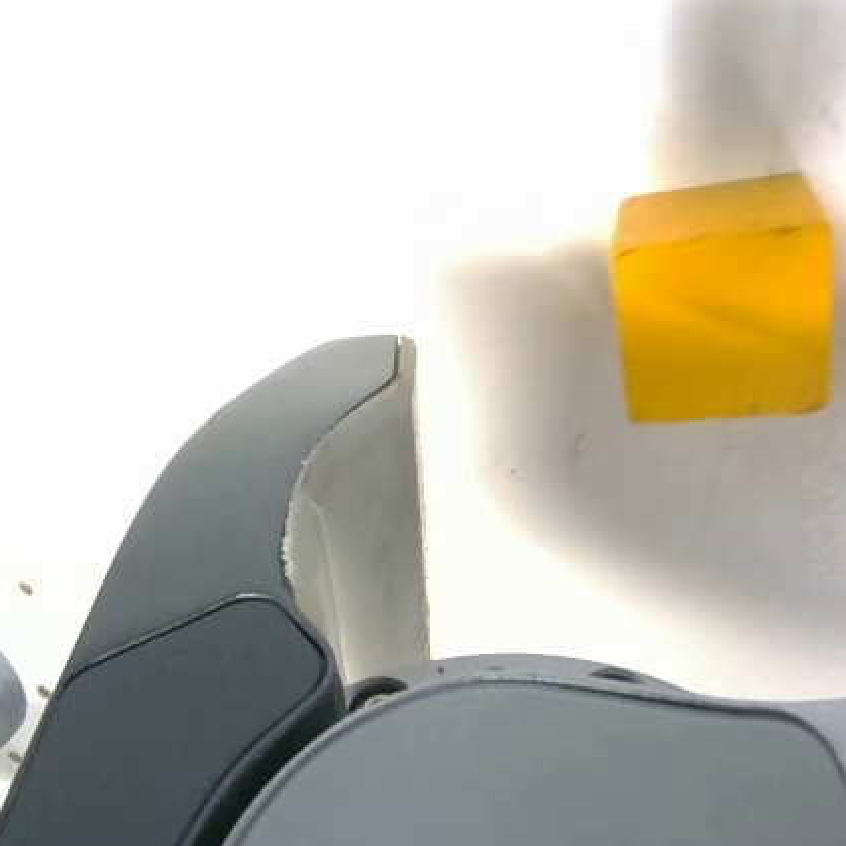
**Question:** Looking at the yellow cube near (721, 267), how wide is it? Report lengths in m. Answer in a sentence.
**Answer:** The real width of the yellow cube near (721, 267) is roughly 0.041 m.

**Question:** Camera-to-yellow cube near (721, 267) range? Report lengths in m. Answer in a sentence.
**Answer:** The yellow cube near (721, 267) is at a depth of 0.154 m.

